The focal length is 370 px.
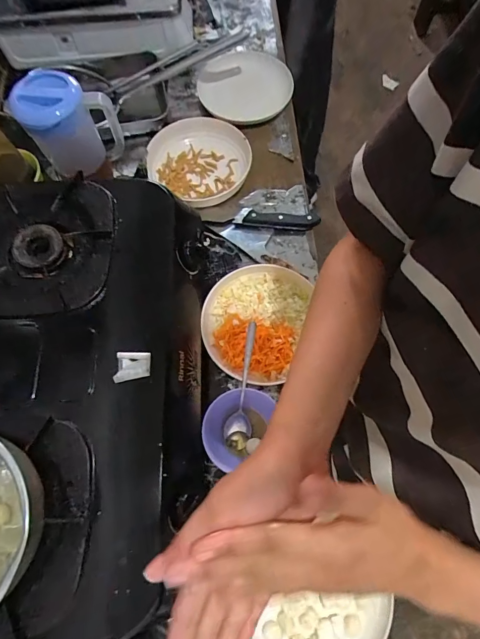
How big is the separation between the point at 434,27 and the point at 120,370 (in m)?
2.494

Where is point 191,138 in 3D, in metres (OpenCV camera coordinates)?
(-0.094, -0.352, 0.710)

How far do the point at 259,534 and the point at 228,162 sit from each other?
25.77 inches

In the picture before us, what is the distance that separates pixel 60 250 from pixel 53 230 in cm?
4.1

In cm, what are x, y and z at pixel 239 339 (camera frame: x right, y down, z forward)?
(0.0, 3.0, 55.3)

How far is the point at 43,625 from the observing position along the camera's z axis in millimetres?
379

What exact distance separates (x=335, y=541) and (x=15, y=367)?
1.873 ft

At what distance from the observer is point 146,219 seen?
600mm

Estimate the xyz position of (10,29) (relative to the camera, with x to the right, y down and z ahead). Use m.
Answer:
(-0.461, -0.583, 0.736)

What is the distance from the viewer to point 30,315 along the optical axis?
484mm

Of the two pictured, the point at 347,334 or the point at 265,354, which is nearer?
the point at 347,334

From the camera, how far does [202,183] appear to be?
69.0 cm

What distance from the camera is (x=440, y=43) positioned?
1.990m

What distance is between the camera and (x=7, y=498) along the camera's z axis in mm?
385

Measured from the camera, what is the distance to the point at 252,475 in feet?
0.770

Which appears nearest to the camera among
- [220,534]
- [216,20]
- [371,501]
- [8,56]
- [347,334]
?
[220,534]

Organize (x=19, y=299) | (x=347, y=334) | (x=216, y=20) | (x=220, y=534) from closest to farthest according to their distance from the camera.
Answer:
(x=220, y=534)
(x=347, y=334)
(x=19, y=299)
(x=216, y=20)

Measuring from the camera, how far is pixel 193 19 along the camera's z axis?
0.882 m

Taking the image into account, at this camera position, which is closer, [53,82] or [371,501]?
[371,501]

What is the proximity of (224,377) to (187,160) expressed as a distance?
0.430m

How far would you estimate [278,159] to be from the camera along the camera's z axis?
715mm

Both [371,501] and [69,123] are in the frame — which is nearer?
[371,501]

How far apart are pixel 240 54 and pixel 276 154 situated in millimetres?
288
